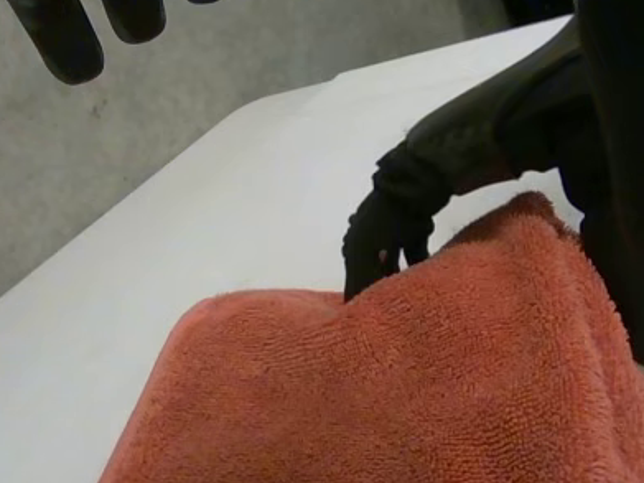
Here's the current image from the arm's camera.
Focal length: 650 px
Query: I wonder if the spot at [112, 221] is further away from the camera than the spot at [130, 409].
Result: yes
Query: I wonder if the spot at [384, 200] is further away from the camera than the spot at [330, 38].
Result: no
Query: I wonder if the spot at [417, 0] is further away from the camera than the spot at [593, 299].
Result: yes
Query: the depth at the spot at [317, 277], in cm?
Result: 42.4 cm
